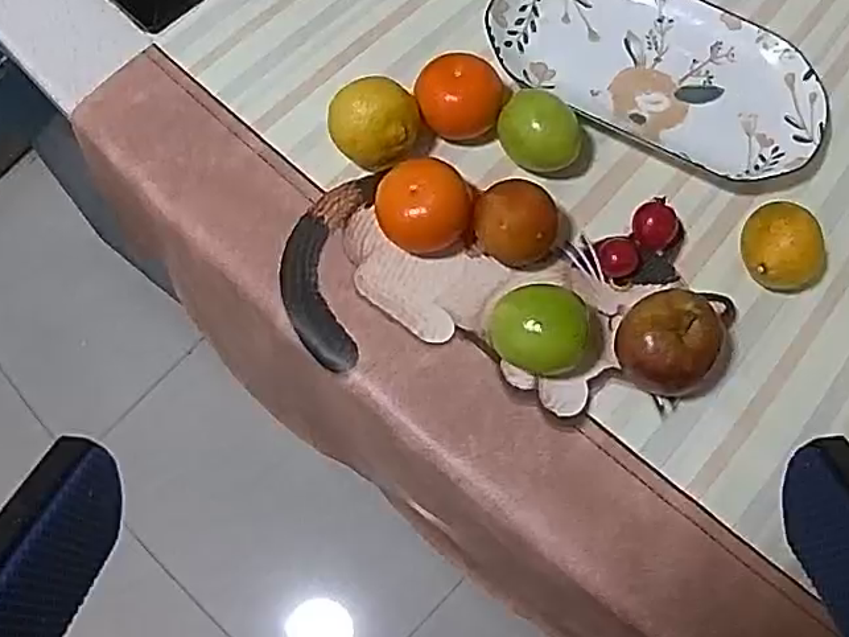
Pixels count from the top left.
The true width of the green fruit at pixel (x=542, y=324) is 6 cm.
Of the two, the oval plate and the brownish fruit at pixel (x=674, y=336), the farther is the oval plate.
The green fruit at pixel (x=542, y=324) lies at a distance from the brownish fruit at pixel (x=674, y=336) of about 8 cm.
